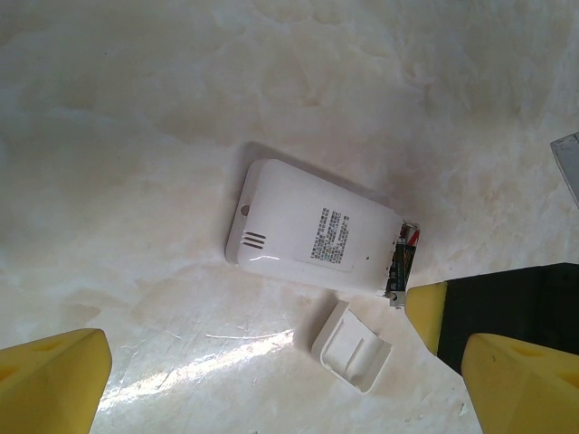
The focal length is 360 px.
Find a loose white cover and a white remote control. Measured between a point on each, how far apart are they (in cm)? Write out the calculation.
Loose white cover: at (355, 345), depth ~ 22.2 cm
White remote control: at (308, 230), depth ~ 17.2 cm
Difference across the image ~ 8.1 cm
Depth difference = 22.2 - 17.2 = 5.0 cm
Total distance = sqrt(difference across the image**2 + depth difference**2) = sqrt(8.1**2 + 5.0**2) = 9.5 cm
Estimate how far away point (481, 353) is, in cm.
8.7
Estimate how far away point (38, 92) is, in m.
0.12
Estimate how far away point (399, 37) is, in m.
0.22
